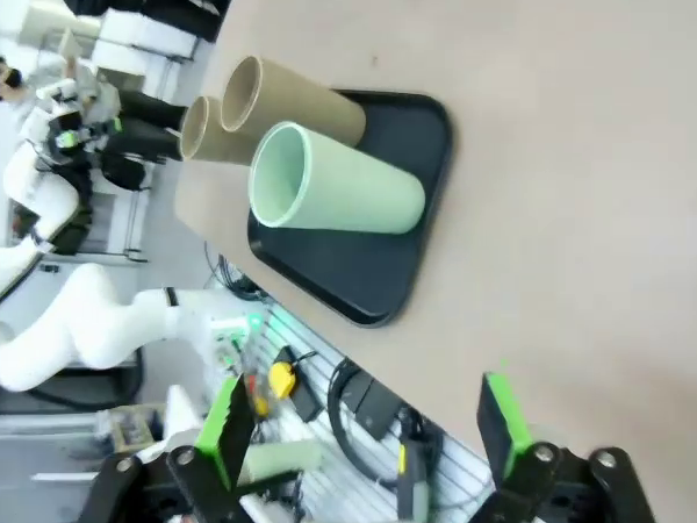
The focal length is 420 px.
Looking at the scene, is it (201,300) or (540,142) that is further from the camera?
(201,300)

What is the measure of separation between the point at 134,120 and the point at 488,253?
7.669 ft

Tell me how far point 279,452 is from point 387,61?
64.3cm

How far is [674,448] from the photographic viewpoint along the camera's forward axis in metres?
0.229

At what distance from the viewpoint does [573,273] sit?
12.25 inches

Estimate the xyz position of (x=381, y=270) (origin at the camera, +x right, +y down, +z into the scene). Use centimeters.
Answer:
(3.6, 1.0, 46.2)

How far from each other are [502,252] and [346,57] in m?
0.352

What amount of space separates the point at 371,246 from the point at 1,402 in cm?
515.8

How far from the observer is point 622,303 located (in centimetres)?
27.8

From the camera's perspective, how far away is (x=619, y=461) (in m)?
0.082

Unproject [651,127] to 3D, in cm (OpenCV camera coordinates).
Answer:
(24.0, -10.8, 26.2)

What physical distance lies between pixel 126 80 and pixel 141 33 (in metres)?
0.496

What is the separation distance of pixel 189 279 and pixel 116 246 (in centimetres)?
160.0

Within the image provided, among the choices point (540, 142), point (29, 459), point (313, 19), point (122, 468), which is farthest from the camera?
point (29, 459)

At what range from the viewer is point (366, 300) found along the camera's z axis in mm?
476

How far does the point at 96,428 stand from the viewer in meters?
2.940

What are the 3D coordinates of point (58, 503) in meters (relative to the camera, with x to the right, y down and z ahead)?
(-2.684, 2.211, 2.741)

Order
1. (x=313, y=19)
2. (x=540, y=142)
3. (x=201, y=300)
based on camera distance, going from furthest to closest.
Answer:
(x=201, y=300) > (x=313, y=19) > (x=540, y=142)

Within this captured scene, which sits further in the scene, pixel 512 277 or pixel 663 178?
pixel 512 277

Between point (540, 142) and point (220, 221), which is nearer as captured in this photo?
point (540, 142)

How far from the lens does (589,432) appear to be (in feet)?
0.933

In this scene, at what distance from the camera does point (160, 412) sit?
3.237 m

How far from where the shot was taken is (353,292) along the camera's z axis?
49.1cm
